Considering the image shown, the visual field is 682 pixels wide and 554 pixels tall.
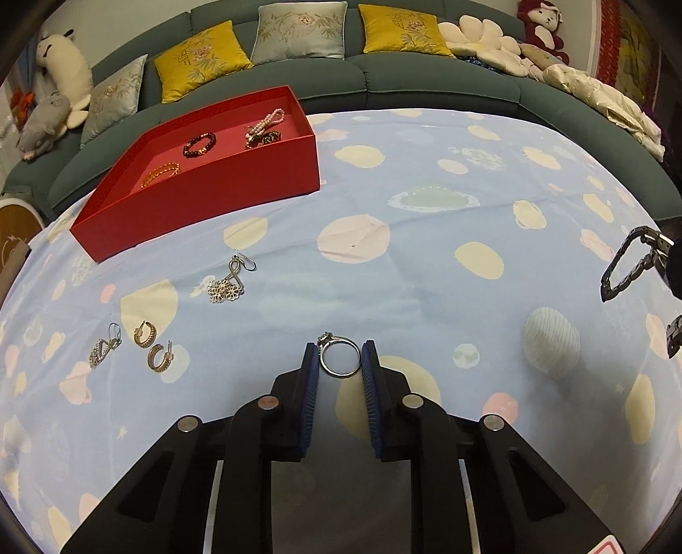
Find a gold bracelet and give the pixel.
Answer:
(158,172)

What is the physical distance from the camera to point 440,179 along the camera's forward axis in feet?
0.699

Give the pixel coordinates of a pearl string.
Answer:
(268, 121)

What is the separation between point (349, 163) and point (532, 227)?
17.1 cm

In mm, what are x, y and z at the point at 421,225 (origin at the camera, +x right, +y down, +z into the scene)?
(56, -36, 177)

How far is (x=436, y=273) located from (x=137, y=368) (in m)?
0.194

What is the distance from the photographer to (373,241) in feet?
0.558

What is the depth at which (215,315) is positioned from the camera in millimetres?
144

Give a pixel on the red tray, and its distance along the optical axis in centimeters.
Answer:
(237,191), 18.6 centimeters

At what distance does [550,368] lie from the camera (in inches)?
4.22

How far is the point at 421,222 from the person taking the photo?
17.9 centimetres

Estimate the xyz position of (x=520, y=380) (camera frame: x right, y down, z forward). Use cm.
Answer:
(9.2, 5.2, 10.7)

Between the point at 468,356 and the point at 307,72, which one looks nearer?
the point at 468,356

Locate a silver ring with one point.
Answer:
[337,356]

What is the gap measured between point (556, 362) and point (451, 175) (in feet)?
0.588

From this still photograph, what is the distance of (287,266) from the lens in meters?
0.162

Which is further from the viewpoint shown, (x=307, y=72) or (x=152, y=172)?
(x=307, y=72)

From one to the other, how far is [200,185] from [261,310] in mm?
110

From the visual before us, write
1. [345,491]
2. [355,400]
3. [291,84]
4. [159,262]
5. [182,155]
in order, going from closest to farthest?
[345,491]
[355,400]
[159,262]
[182,155]
[291,84]

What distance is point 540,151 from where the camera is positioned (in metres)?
0.270

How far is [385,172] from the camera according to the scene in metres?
0.221

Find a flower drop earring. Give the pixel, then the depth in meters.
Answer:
(226, 286), 0.154 meters

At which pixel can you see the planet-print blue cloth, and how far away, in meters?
(428,262), 0.157 meters
